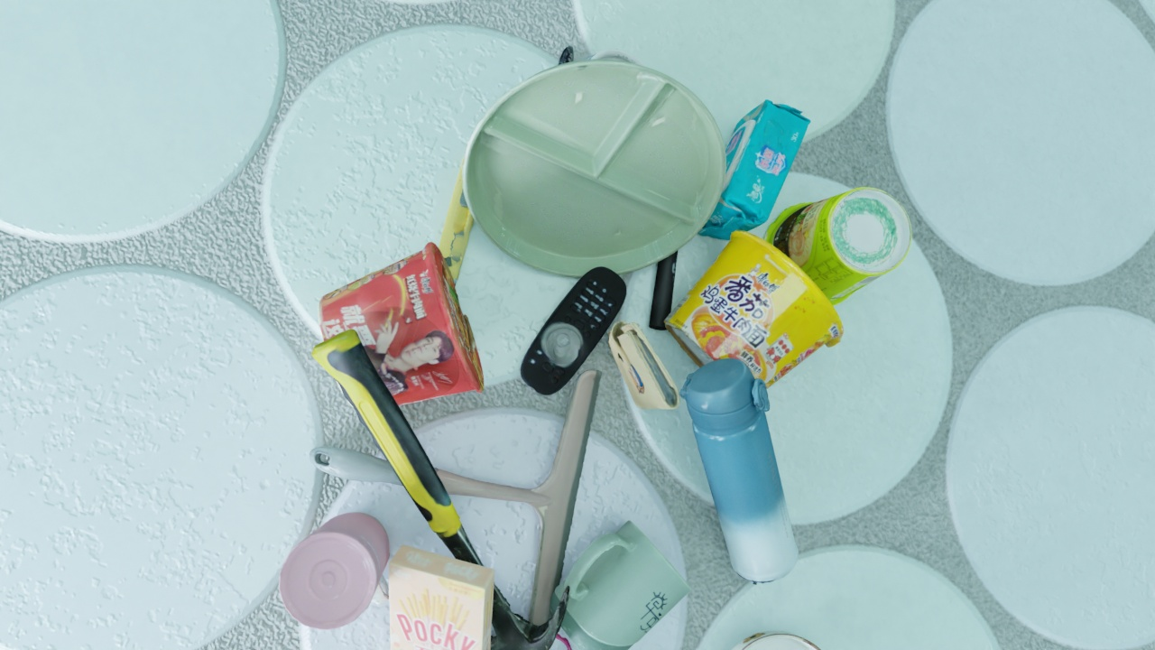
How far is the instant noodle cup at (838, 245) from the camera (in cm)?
78.8
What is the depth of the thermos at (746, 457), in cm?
72.6
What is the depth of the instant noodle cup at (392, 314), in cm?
71.6
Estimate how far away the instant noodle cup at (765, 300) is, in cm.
76.5
